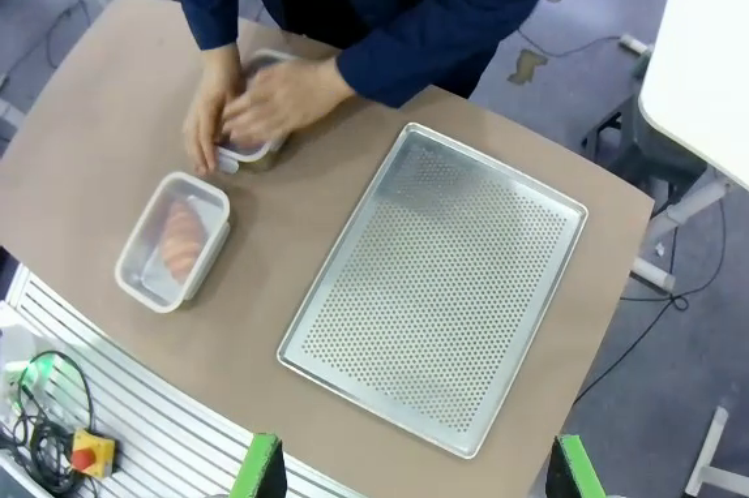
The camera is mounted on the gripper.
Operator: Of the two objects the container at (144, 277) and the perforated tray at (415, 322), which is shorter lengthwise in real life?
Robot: the container
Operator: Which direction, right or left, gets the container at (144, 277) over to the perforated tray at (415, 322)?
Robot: right
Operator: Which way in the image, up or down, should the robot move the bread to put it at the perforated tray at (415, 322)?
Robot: down
